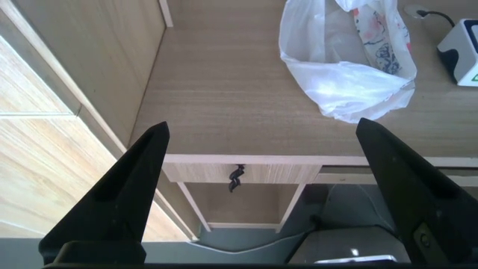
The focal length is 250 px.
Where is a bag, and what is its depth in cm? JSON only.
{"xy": [347, 55], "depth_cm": 50.5}
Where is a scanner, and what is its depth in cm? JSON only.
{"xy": [461, 51], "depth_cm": 45.0}
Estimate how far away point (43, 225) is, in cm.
72.2
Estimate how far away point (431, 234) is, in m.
0.080
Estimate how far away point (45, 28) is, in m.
0.236
